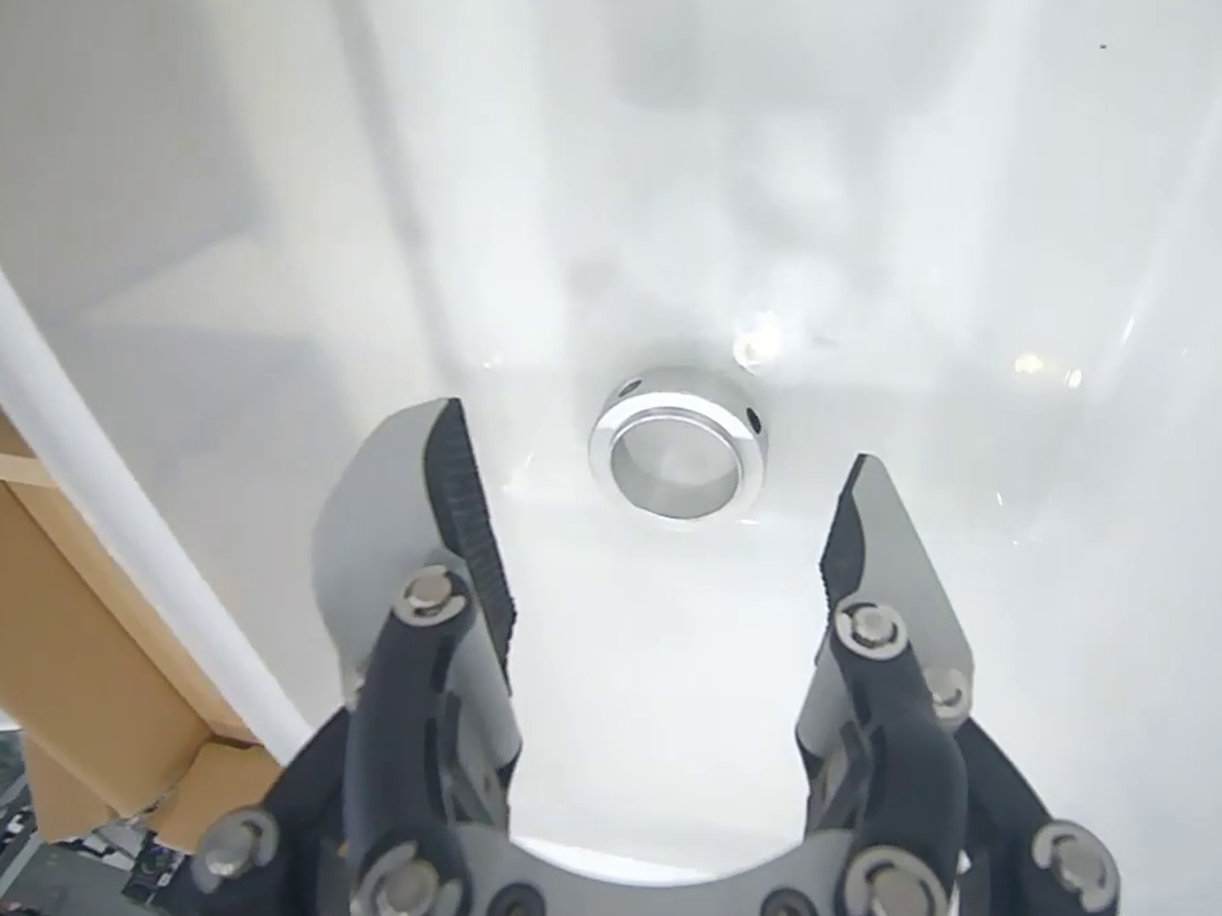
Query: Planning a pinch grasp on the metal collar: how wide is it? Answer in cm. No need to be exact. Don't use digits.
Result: Five centimetres.
